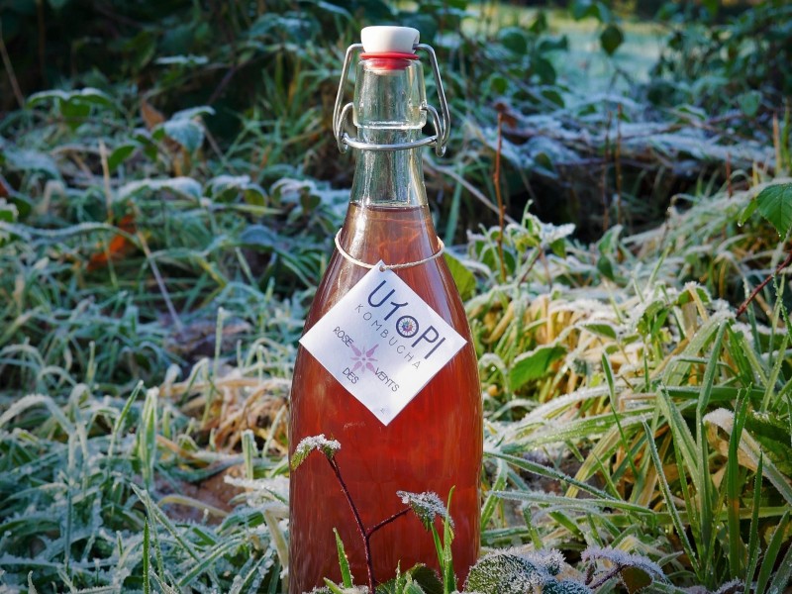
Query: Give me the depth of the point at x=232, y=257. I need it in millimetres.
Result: 1180 millimetres.
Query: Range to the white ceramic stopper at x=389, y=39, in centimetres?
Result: 56.0 centimetres.
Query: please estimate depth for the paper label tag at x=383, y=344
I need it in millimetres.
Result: 583 millimetres.
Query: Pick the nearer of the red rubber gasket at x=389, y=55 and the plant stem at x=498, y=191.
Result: The red rubber gasket.
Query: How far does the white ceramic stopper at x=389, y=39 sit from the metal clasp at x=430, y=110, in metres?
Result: 0.045 metres.
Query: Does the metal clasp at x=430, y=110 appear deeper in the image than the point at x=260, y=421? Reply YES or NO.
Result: NO.
